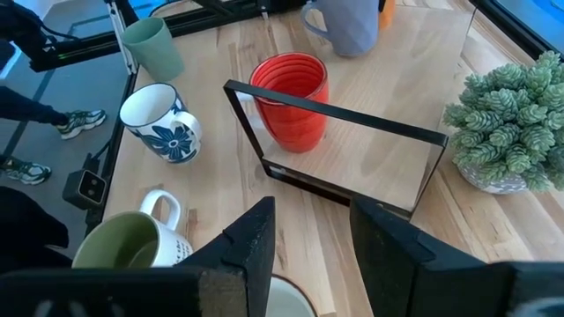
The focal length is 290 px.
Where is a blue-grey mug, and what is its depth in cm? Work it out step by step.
Pixel: (155, 115)
Edge pixels: (135, 92), (196, 154)
Span in the image = sqrt((196 - 135)^2 + (154 - 92)^2) = 87 px
Real span: about 12.6 cm
Depth = focal length * real span / span in the image = 290 * 12.6 / 87 = 42.0 cm
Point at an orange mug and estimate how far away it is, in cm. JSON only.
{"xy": [291, 74], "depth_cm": 34.4}
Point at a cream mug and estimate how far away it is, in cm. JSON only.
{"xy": [132, 241], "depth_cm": 35.7}
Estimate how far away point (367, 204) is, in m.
0.095
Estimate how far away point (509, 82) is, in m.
0.288
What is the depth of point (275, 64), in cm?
33.9
